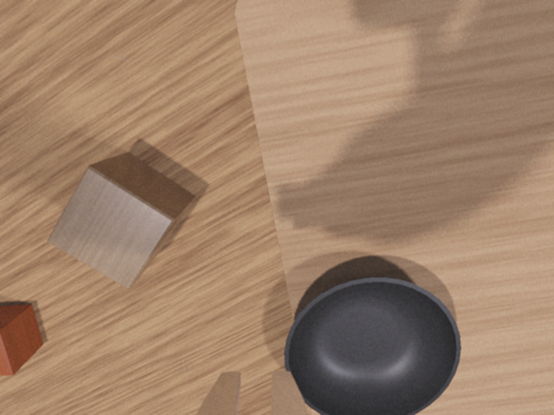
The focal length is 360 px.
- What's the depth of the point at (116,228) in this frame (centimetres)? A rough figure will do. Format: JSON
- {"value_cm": 19}
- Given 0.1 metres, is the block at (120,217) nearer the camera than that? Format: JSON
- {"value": false}
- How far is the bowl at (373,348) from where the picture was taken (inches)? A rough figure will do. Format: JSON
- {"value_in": 10}
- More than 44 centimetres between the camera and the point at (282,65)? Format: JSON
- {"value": false}
